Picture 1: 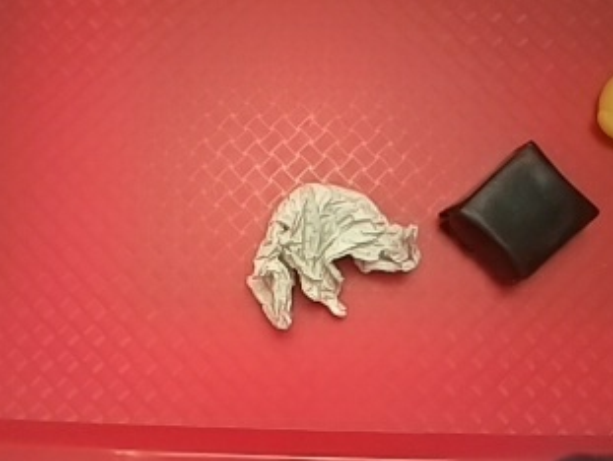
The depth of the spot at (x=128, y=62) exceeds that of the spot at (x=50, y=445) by 50 mm.
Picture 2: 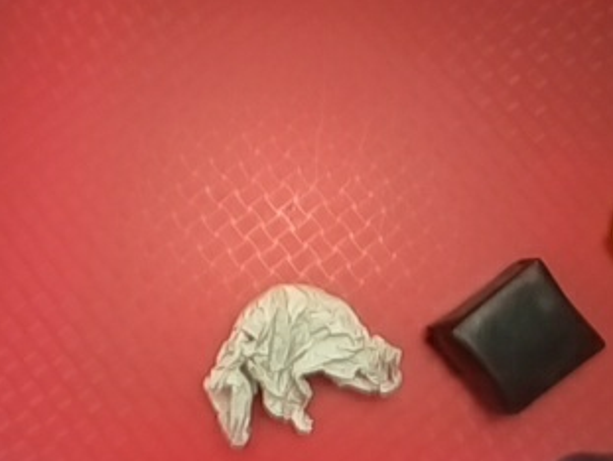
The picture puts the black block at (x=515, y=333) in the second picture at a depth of 267 mm.
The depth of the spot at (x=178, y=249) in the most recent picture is 290 mm.
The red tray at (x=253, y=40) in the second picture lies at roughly 311 mm from the camera.
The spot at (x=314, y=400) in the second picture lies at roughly 280 mm from the camera.
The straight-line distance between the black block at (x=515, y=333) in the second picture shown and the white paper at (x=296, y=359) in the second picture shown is 90 mm.
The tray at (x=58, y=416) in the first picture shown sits 302 mm from the camera.
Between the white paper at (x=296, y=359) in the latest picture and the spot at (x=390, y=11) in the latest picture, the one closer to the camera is the white paper at (x=296, y=359) in the latest picture.
